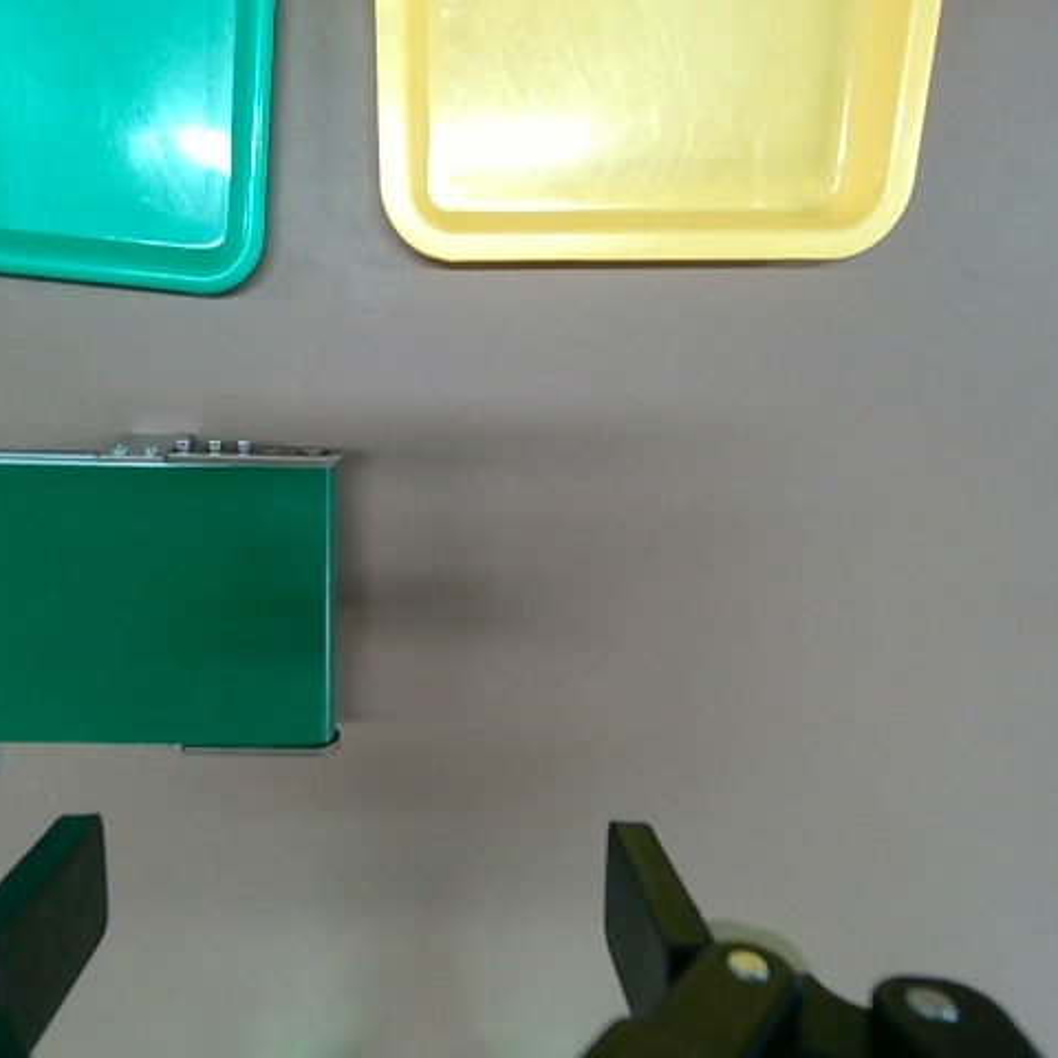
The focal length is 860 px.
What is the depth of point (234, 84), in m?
0.420
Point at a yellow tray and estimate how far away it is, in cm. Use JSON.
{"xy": [558, 131], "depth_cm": 43.2}
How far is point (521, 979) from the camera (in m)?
0.586
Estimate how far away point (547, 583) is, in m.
0.503
